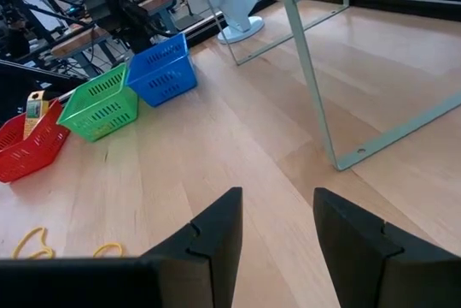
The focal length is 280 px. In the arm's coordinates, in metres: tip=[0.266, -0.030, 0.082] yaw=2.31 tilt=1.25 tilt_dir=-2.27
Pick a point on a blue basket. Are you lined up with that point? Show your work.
Blue basket: pixel (160, 78)
Where the gripper would land if it went straight down: (332, 298)
Error right in the image ≈ -0.195 m
Error up in the image ≈ 0.344 m
Image right, in the arm's axes = (cos(yaw), sin(yaw)) = (cos(2.31), sin(2.31)) = (-0.674, 0.739)
Image up, in the arm's axes = (-sin(yaw), cos(yaw)) = (-0.739, -0.674)
Move = error right × image right + error up × image up = -0.195 × (-0.674, 0.739) + 0.344 × (-0.739, -0.674) = (-0.123, -0.376) m
Target = tip + move = (0.266, -0.030) + (-0.123, -0.376) = (0.143, -0.406) m
Length of the move = √((-0.123)² + (-0.376)²) = 0.396 m
Lined up (within 0.02 m)? 0.396 ≥ 0.02, so no
